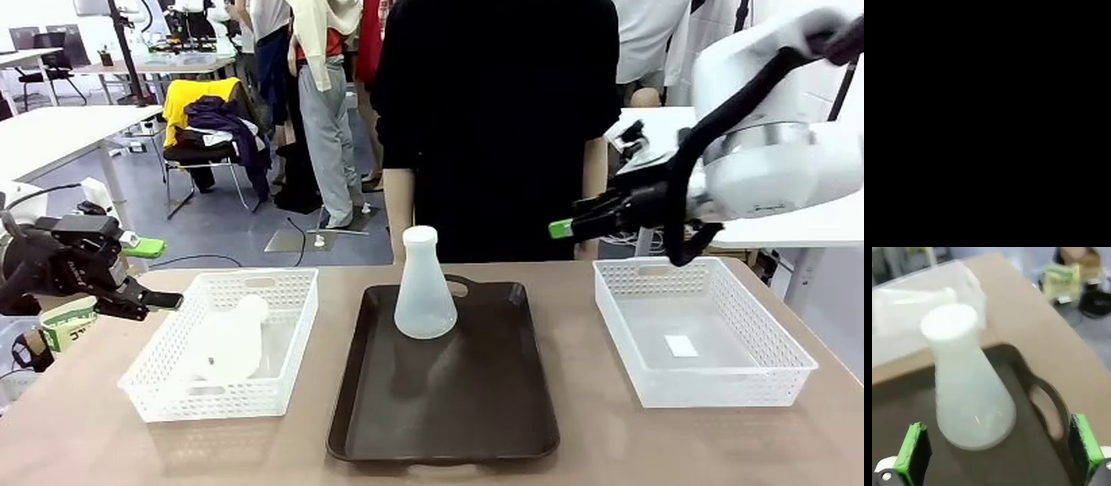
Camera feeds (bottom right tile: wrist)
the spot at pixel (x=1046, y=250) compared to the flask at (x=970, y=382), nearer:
the flask at (x=970, y=382)
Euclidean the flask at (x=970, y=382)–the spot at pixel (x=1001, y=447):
11.3 cm
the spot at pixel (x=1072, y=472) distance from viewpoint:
26.7 cm
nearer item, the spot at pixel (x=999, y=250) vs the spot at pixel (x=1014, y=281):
the spot at pixel (x=1014, y=281)
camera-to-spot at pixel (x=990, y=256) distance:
74.1 cm
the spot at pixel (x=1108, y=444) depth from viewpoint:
29.1 cm
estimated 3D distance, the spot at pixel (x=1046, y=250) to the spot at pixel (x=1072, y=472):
311.1 cm
